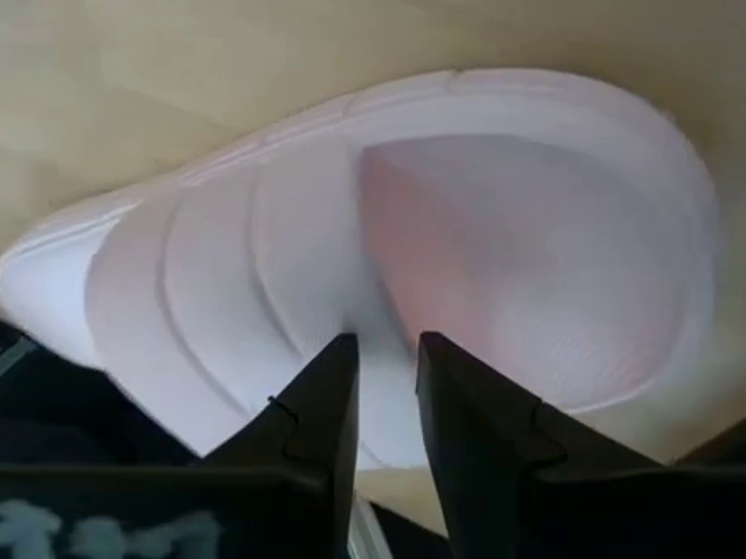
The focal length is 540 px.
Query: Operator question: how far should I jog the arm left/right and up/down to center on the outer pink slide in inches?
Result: right 0.9 inches, then up 1.0 inches
